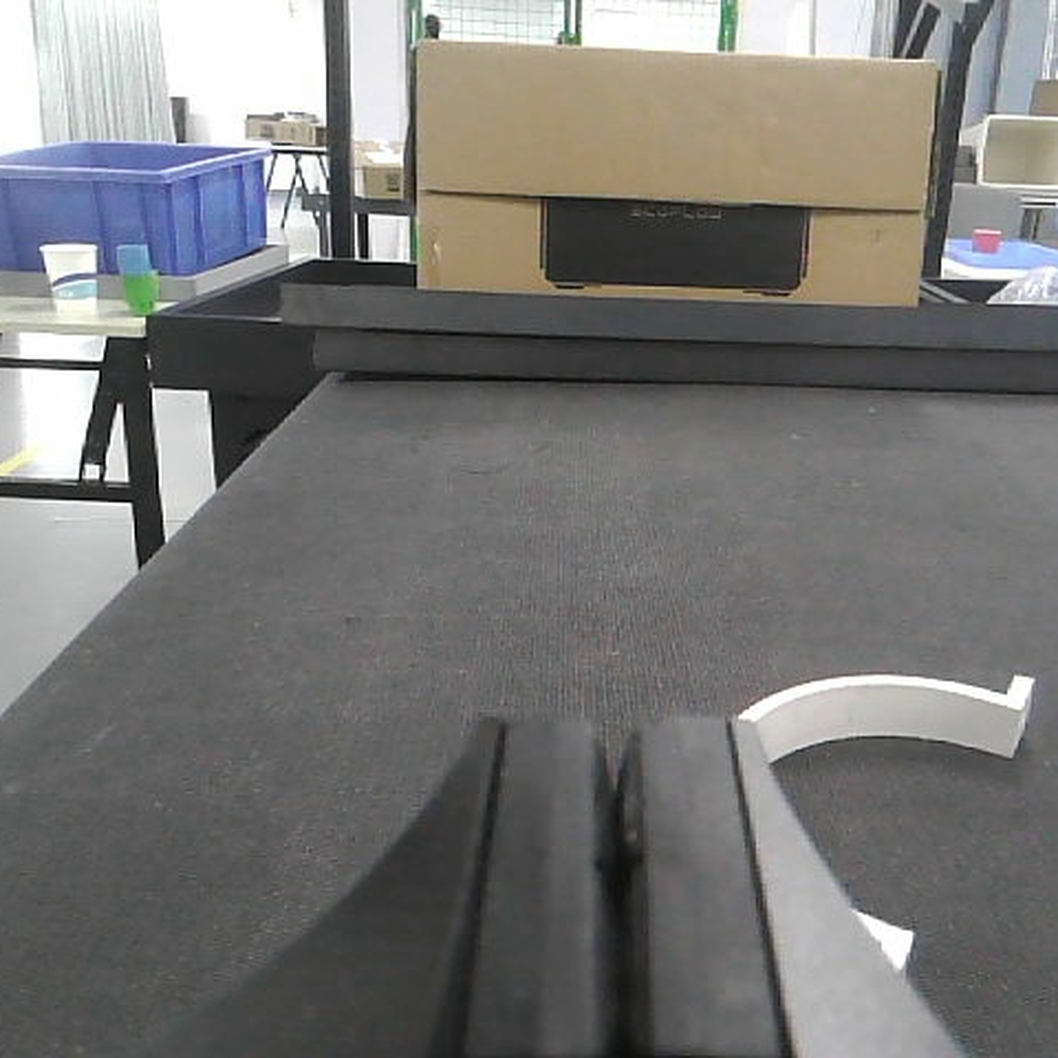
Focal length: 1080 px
**If a pan meant to centre the blue crate at (190, 199) went the right way but far too far, which edge of the view would the blue crate at (190, 199) drift toward, left or right?**
right

**If I push the blue crate at (190, 199) from its left side, will it move toward the centre or away from the centre of the photo?**
toward the centre

